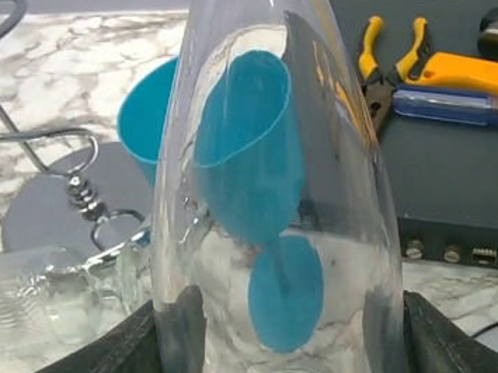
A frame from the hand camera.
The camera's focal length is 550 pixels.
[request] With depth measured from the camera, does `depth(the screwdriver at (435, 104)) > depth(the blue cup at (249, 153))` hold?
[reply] Yes.
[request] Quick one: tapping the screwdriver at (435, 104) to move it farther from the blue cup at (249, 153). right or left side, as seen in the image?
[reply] Left.
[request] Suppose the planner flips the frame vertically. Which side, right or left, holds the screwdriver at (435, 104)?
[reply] Right.
